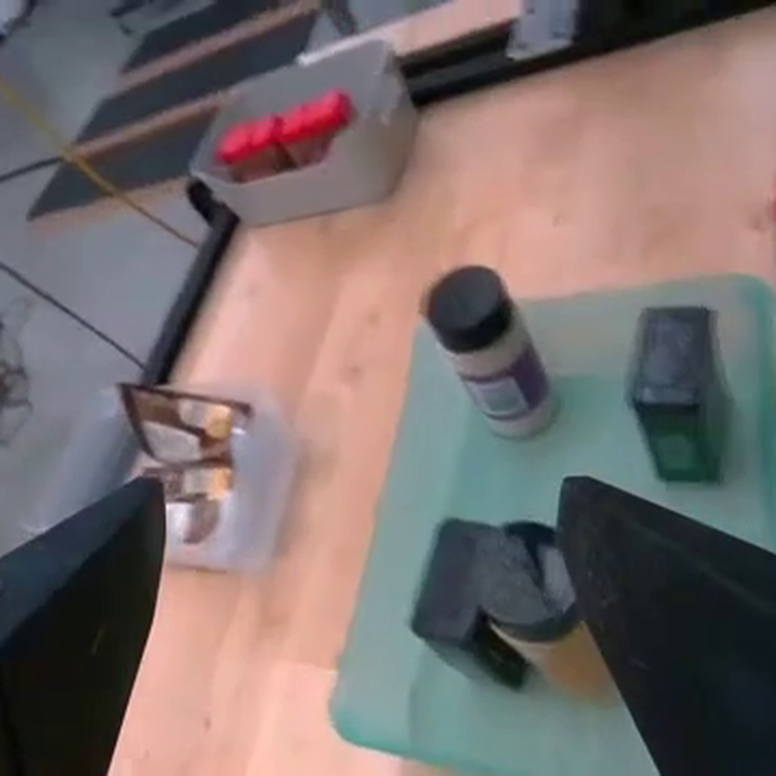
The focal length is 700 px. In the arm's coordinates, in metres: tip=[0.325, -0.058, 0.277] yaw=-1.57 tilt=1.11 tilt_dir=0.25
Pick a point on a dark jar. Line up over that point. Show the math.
Dark jar: pixel (509, 608)
Going straight down, the gripper lands: below the picture
Offset right in the picture ≈ -0.010 m
Offset up in the picture ≈ 0.058 m
Picture right, in the arm's axes = (cos(yaw), sin(yaw)) = (cos(-1.57), sin(-1.57)) = (0.001, -1.000)
Picture up, in the arm's axes = (-sin(yaw), cos(yaw)) = (1.000, 0.001)
Move = offset right * picture right + offset up * picture up = -0.010 * (0.001, -1.000) + 0.058 * (1.000, 0.001) = (0.058, 0.010) m
Goal = tip + move = (0.325, -0.058) + (0.058, 0.010) = (0.383, -0.048) m
Distance to move = sqrt(0.058^2 + 0.010^2) = 0.059 m
Lined up before moving (within 0.02 m)? 0.059 >= 0.02, so no
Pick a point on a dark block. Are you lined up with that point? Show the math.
Dark block: pixel (675, 389)
Going straight down, the gripper lands: below the picture
Offset right in the picture ≈ 0.080 m
Offset up in the picture ≈ 0.148 m
Picture right, in the arm's axes = (cos(yaw), sin(yaw)) = (cos(-1.57), sin(-1.57)) = (0.001, -1.000)
Picture up, in the arm's axes = (-sin(yaw), cos(yaw)) = (1.000, 0.001)
Move = offset right * picture right + offset up * picture up = 0.080 * (0.001, -1.000) + 0.148 * (1.000, 0.001) = (0.148, -0.080) m
Goal = tip + move = (0.325, -0.058) + (0.148, -0.080) = (0.473, -0.138) m
Distance to move = sqrt(0.148^2 + (-0.080)^2) = 0.168 m
Lined up (within 0.02 m)? 0.168 >= 0.02, so no
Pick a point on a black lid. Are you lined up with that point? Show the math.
Black lid: pixel (483, 337)
Going straight down, the gripper lands: below the picture
Offset right in the picture ≈ 0.006 m
Offset up in the picture ≈ 0.201 m
Picture right, in the arm's axes = (cos(yaw), sin(yaw)) = (cos(-1.57), sin(-1.57)) = (0.001, -1.000)
Picture up, in the arm's axes = (-sin(yaw), cos(yaw)) = (1.000, 0.001)
Move = offset right * picture right + offset up * picture up = 0.006 * (0.001, -1.000) + 0.201 * (1.000, 0.001) = (0.201, -0.006) m
Goal = tip + move = (0.325, -0.058) + (0.201, -0.006) = (0.526, -0.064) m
Distance to move = sqrt(0.201^2 + (-0.006)^2) = 0.201 m
Lined up (within 0.02 m)? 0.201 >= 0.02, so no
